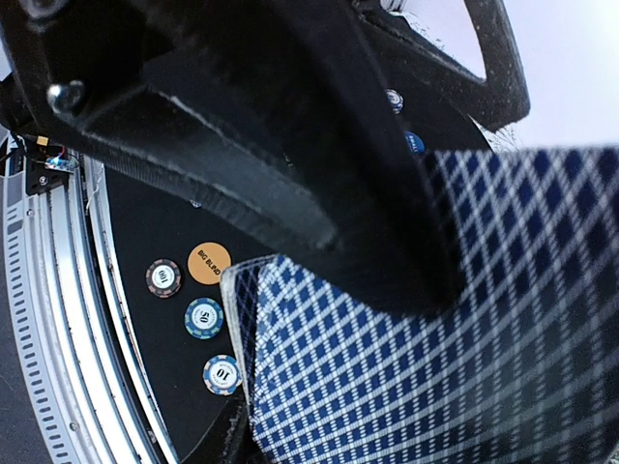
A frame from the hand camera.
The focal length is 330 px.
Q: Depth difference? point (x=103, y=304) vs. point (x=152, y=100).
A: Approximately 27.1 cm.
Q: How far is point (x=111, y=370) located from point (x=85, y=291)?
A: Approximately 9.5 cm.
Q: How far back from the lens is point (x=419, y=150)?
A: Approximately 46.8 cm.
Q: Point (x=72, y=331) is how far from the camera?
A: Approximately 29.3 cm.
Q: Can you tell how far point (x=85, y=291) is from the camera?
A: Approximately 31.2 cm.
